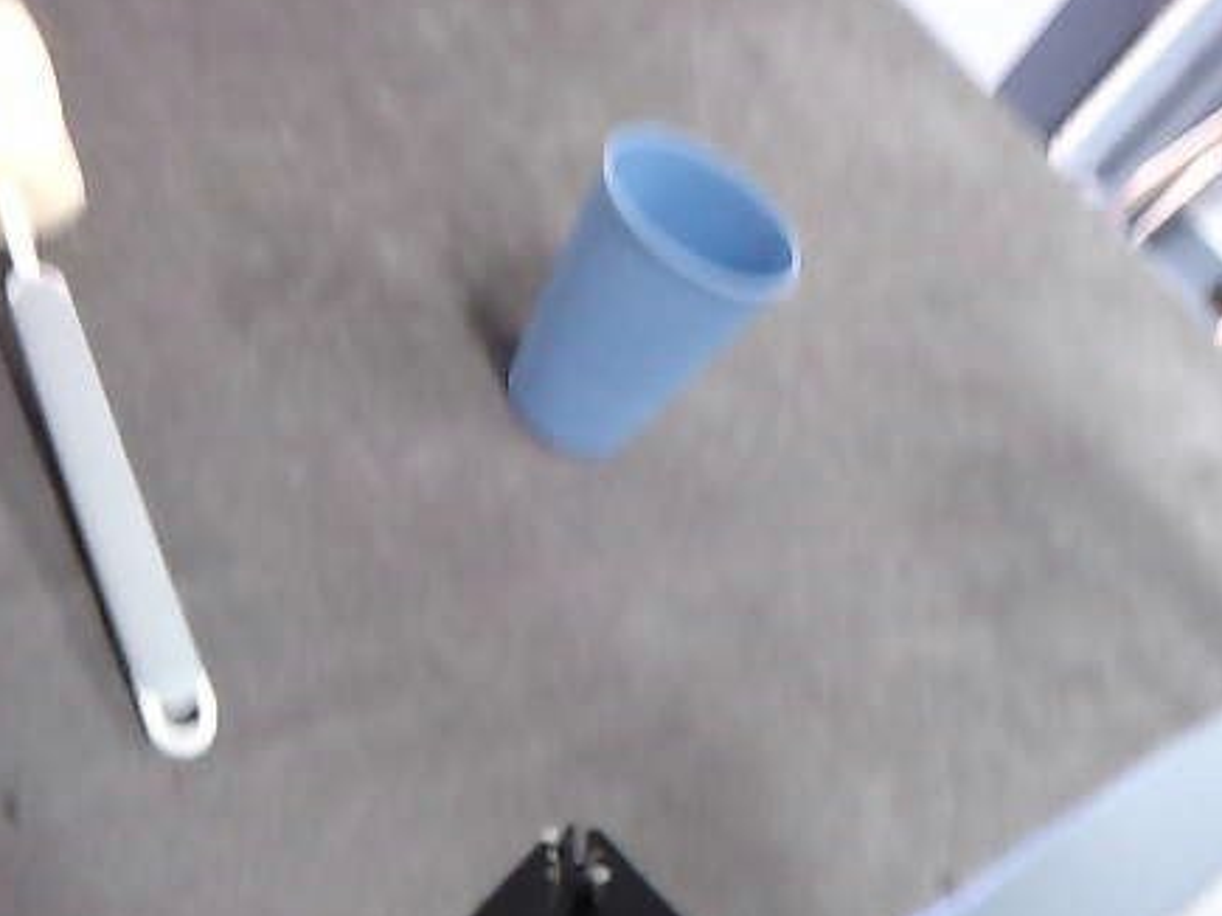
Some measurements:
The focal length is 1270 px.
What would you say the width of the cup at column 650, row 293 is? Answer: Something like 6.9 centimetres.
wondering how long the cup at column 650, row 293 is Answer: Estimated 12.7 centimetres.
What's the depth of the cup at column 650, row 293 in this frame? Answer: Its depth is about 44.5 centimetres.
Straight-line distance, the brush at column 46, row 332 to the cup at column 650, row 293? Answer: Best guess: 19.7 centimetres.
how far away is the brush at column 46, row 332 from the camera in this shot Answer: That's 39.4 centimetres.
